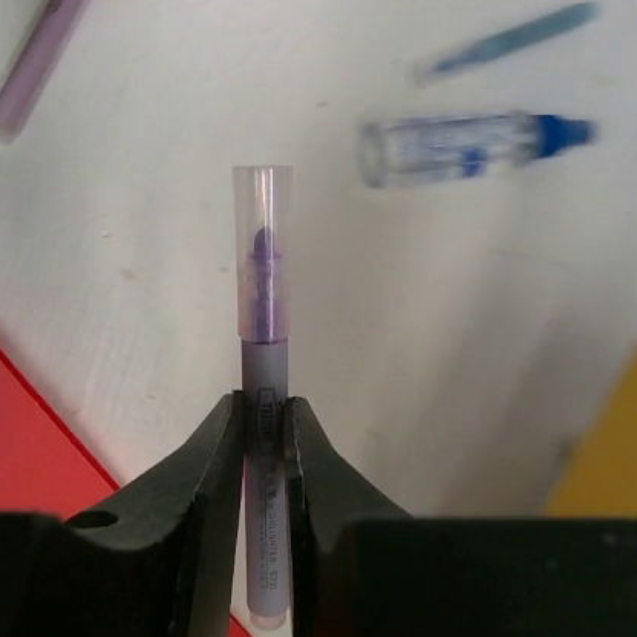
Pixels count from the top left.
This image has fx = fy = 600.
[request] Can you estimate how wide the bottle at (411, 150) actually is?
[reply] ~3.1 centimetres
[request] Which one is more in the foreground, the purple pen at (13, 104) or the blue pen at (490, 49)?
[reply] the purple pen
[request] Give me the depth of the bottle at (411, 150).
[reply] ~28.9 centimetres
